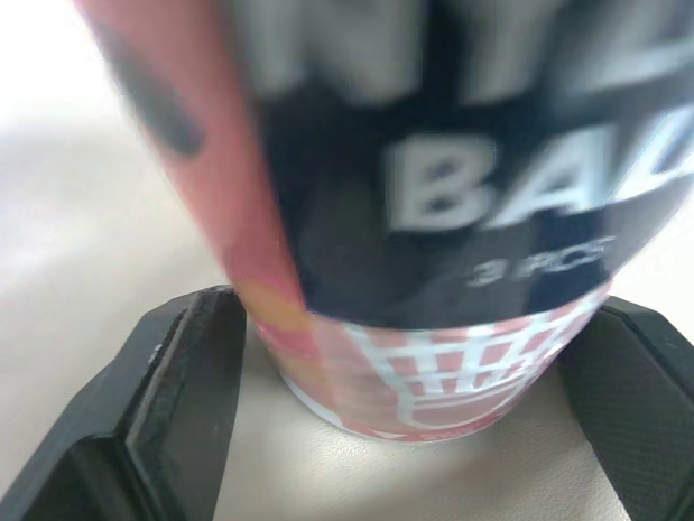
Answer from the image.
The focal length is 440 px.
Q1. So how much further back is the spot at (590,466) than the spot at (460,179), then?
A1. In this image, the spot at (590,466) is behind the spot at (460,179) by roughly 36 millimeters.

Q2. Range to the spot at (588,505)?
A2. The distance from the camera to the spot at (588,505) is 78 millimeters.

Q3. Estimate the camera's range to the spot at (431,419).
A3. The camera sees the spot at (431,419) at a depth of 71 millimeters.

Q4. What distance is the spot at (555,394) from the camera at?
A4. The z-distance from the camera to the spot at (555,394) is 89 millimeters.

